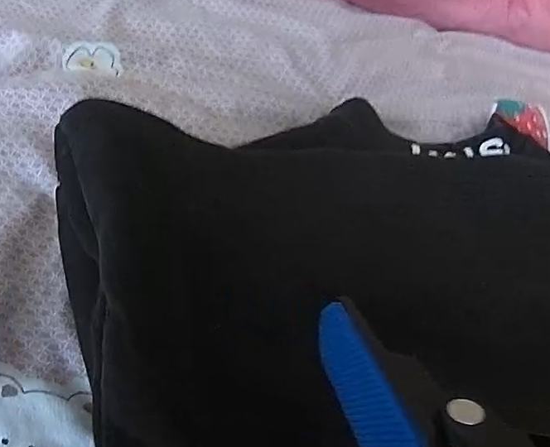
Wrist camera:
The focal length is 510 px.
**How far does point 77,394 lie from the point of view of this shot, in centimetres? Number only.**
15.1

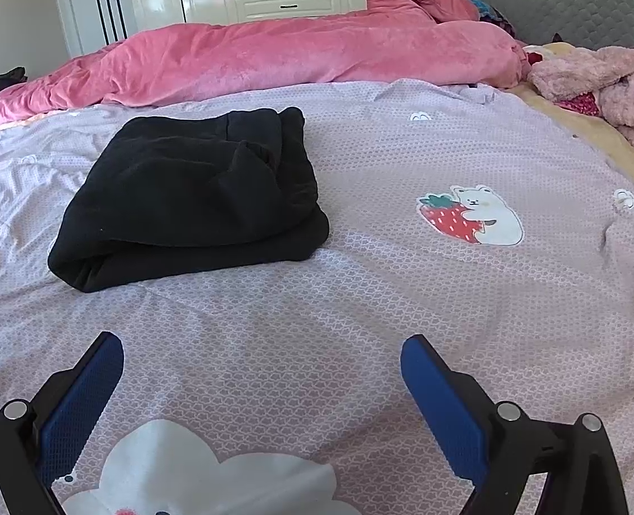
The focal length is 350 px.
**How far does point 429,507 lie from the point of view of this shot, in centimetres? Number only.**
10.9

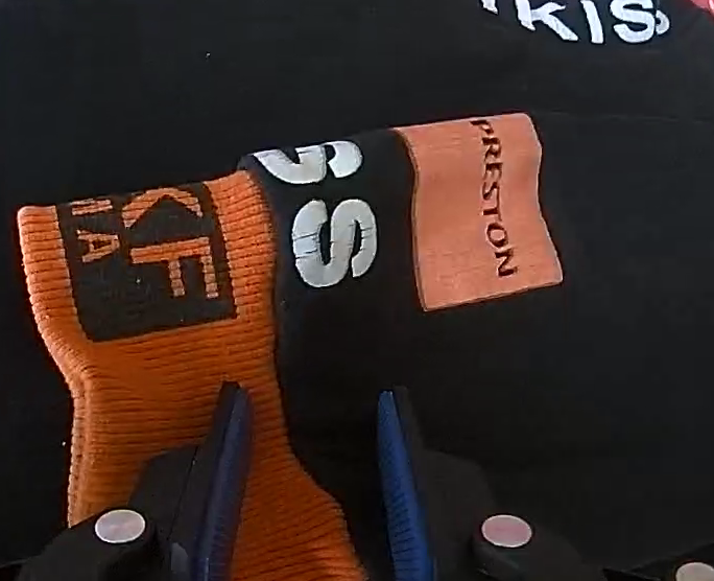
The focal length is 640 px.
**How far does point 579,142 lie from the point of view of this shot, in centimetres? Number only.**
17.3

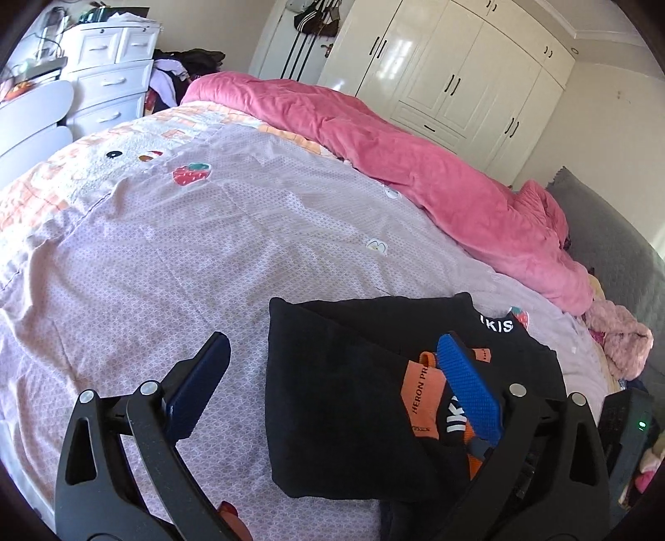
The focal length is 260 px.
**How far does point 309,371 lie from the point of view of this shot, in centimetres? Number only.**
16.5

